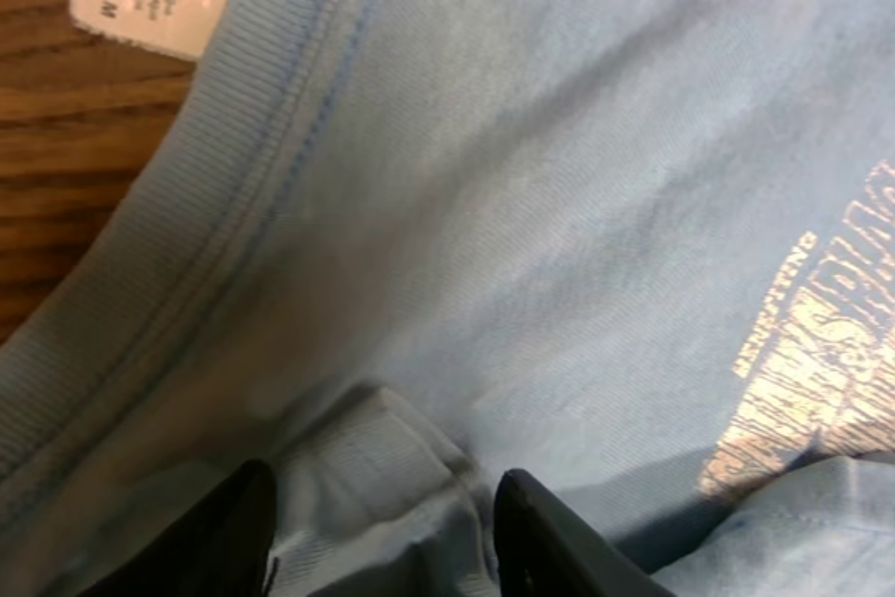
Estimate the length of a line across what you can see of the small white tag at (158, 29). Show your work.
Real size ≈ 2.0 cm
Edge pixels: (90, 29), (212, 29)
Apparent size = 212 - 90 = 122 px
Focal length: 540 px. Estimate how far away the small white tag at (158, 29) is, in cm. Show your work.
Distance = focal length × real size / apparent size = 540 × 2.0 / 122 = 8.9 cm
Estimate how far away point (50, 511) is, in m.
0.094
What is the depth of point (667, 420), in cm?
11.7
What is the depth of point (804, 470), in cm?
12.2
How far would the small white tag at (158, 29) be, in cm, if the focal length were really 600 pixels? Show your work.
Distance = focal length × real size / apparent size = 600 × 2.0 / 122 = 9.8 cm
